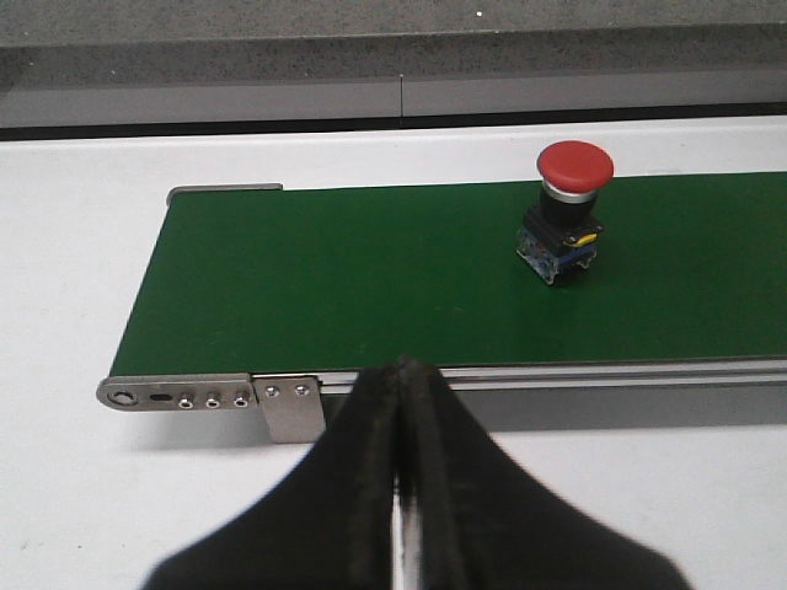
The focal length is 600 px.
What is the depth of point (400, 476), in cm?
10.6
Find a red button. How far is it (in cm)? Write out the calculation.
Location: (574, 166)
Opposite edges: (537, 166), (612, 166)
Span in pixels = 612 - 537 = 75 px
Actual span ≈ 3.6 cm
Depth = focal length × actual span / span in pixels = 600 × 3.6 / 75 = 28.8 cm
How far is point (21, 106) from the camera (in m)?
0.553
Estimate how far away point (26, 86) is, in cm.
53.6
